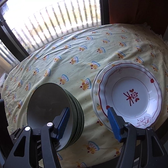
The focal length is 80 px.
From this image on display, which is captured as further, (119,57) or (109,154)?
(119,57)

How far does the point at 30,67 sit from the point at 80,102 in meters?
0.333

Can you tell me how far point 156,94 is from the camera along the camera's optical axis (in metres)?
0.146

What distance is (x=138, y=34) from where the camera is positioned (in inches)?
13.34

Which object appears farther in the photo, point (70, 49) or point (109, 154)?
point (70, 49)

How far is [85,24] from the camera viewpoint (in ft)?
5.490

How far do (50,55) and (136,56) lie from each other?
0.394 m

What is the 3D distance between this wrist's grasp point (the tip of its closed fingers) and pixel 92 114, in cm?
8.5

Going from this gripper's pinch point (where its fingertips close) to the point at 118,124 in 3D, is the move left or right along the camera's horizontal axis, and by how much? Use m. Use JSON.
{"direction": "right", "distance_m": 0.029}

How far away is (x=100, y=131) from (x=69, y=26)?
2186 millimetres

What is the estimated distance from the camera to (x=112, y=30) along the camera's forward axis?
377mm

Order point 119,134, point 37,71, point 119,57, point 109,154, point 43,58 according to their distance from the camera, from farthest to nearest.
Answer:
point 43,58
point 37,71
point 119,57
point 109,154
point 119,134

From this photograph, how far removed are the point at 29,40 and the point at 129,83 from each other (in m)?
2.301

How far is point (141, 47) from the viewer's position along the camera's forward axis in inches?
10.88

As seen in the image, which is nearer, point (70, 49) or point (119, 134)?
point (119, 134)

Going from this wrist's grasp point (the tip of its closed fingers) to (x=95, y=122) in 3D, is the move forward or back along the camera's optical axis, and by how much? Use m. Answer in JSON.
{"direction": "forward", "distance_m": 0.063}

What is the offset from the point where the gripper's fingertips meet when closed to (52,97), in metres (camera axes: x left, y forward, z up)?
(0.074, 0.028, 0.018)

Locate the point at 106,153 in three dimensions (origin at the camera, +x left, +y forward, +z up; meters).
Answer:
(-0.058, 0.144, -0.182)

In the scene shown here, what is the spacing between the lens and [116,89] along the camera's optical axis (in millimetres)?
194

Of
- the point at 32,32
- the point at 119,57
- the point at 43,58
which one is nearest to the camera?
the point at 119,57

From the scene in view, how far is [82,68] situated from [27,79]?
0.870 ft

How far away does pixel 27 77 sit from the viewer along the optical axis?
314 millimetres

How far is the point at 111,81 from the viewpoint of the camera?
0.192m

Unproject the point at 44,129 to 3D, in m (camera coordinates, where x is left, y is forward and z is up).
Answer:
(0.042, 0.065, -0.047)

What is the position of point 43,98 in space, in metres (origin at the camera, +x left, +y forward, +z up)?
(0.091, 0.158, -0.031)

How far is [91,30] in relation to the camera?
15.52 inches

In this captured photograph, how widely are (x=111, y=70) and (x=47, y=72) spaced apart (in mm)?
234
